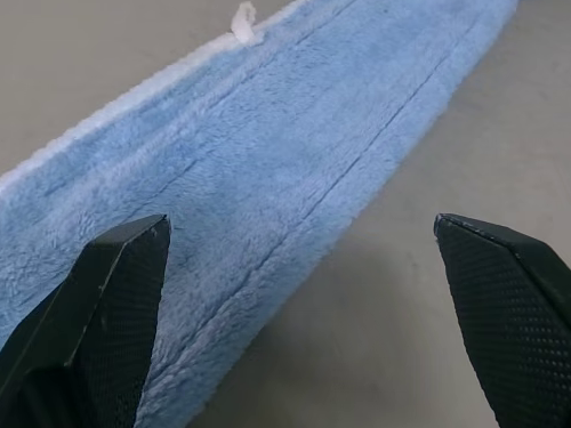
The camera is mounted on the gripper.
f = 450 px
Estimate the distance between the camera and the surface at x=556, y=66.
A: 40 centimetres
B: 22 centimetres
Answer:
B
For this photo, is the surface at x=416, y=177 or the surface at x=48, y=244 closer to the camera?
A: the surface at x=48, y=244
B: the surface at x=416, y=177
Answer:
A
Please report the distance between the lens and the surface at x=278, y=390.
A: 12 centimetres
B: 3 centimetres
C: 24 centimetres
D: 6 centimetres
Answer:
A
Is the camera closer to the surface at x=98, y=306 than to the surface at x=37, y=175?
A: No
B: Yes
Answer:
B
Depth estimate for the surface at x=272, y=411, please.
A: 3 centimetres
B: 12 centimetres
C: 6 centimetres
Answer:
B
